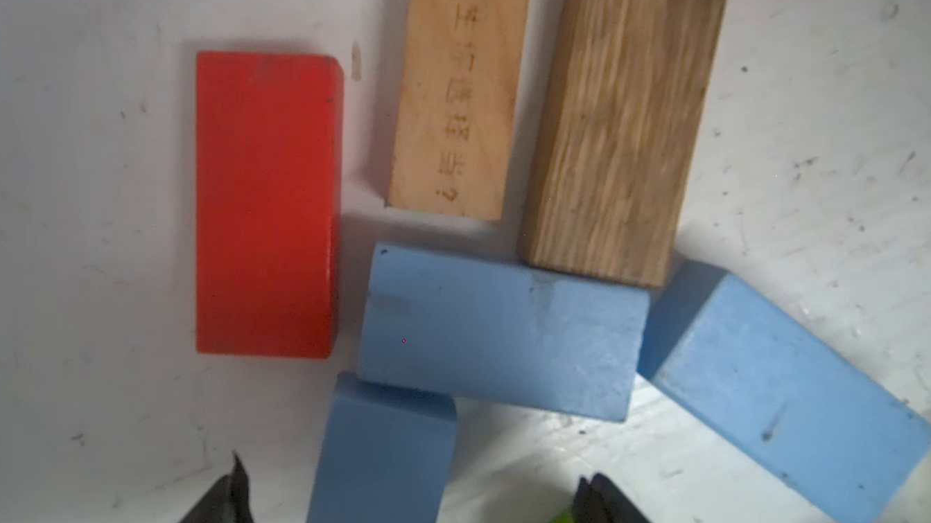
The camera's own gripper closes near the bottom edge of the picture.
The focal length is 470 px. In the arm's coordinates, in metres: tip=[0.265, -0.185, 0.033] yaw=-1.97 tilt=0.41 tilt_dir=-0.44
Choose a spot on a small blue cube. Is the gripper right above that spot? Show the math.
Small blue cube: at (378, 457)
Spot straight below the gripper: (408, 469)
Error right in the picture ≈ -0.007 m
Error up in the picture ≈ 0.003 m
Picture right, in the arm's axes = (cos(yaw), sin(yaw)) = (cos(-1.97), sin(-1.97)) = (-0.389, -0.921)
Picture up, in the arm's axes = (-sin(yaw), cos(yaw)) = (0.921, -0.389)
Move = error right × picture right + error up × picture up = -0.007 × (-0.389, -0.921) + 0.003 × (0.921, -0.389) = (0.005, 0.005) m
Target = tip + move = (0.265, -0.185) + (0.005, 0.005) = (0.270, -0.180) m
Length of the move = √(0.005² + 0.005²) = 0.007 m
Lined up (within 0.02 m)? 0.007 < 0.02, so yes
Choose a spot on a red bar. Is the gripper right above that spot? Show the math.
Red bar: at (264, 201)
Spot straight below the gripper: (408, 469)
Error right in the picture ≈ -0.030 m
Error up in the picture ≈ 0.057 m
Picture right, in the arm's axes = (cos(yaw), sin(yaw)) = (cos(-1.97), sin(-1.97)) = (-0.389, -0.921)
Picture up, in the arm's axes = (-sin(yaw), cos(yaw)) = (0.921, -0.389)
Move = error right × picture right + error up × picture up = -0.030 × (-0.389, -0.921) + 0.057 × (0.921, -0.389) = (0.064, 0.005) m
Target = tip + move = (0.265, -0.185) + (0.064, 0.005) = (0.329, -0.180) m
Length of the move = √(0.064² + 0.005²) = 0.064 m
Lined up (within 0.02 m)? 0.064 ≥ 0.02, so no
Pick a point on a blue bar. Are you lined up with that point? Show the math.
Blue bar: at (503, 329)
Spot straight below the gripper: (408, 469)
Error right in the picture ≈ 0.021 m
Error up in the picture ≈ 0.030 m
Picture right, in the arm's axes = (cos(yaw), sin(yaw)) = (cos(-1.97), sin(-1.97)) = (-0.389, -0.921)
Picture up, in the arm's axes = (-sin(yaw), cos(yaw)) = (0.921, -0.389)
Move = error right × picture right + error up × picture up = 0.021 × (-0.389, -0.921) + 0.030 × (0.921, -0.389) = (0.019, -0.031) m
Target = tip + move = (0.265, -0.185) + (0.019, -0.031) = (0.284, -0.216) m
Length of the move = √(0.019² + (-0.031)²) = 0.036 m
Lined up (within 0.02 m)? 0.036 ≥ 0.02, so no
